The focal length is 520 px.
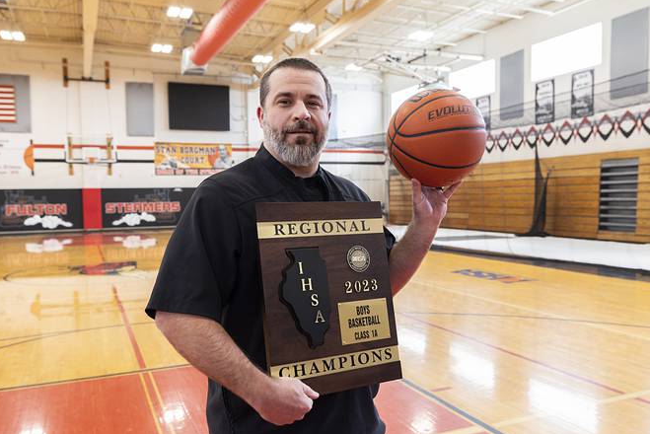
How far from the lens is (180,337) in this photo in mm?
1121

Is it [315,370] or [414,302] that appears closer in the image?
[315,370]

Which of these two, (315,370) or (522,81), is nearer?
(315,370)

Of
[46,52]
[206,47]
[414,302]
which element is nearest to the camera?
[414,302]

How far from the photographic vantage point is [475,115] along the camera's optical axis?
2.00 m

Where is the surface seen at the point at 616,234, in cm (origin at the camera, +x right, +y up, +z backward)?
(665, -40, -1203)

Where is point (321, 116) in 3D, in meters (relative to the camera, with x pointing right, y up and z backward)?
(-0.01, 0.27, -1.39)

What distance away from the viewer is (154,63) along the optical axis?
17.9 m

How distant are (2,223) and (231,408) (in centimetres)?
1808

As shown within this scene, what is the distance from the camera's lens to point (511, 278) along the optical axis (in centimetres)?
764

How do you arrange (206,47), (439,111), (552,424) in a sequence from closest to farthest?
(439,111)
(552,424)
(206,47)

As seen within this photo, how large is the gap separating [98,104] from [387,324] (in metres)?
18.2

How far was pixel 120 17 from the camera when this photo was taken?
13.7 metres

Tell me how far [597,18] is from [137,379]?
13305 millimetres

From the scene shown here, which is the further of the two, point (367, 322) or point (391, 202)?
point (391, 202)

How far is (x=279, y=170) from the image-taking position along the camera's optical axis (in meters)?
1.41

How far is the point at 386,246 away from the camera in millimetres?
1485

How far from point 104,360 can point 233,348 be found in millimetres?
3441

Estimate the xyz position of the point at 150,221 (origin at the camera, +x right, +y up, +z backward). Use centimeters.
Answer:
(-614, -16, -1810)

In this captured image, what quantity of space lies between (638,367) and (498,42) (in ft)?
44.9

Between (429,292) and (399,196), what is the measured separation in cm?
722

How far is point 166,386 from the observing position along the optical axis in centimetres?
350

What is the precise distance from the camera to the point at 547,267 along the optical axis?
8.58 m
